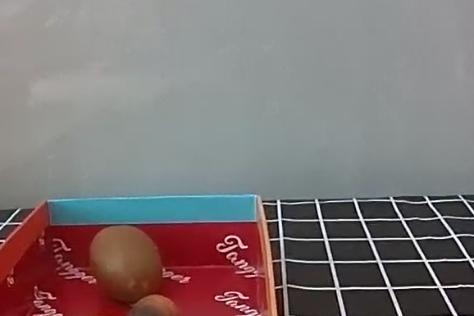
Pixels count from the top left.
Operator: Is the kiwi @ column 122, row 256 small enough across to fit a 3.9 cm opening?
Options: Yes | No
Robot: No
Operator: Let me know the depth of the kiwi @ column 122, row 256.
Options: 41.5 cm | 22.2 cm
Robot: 41.5 cm
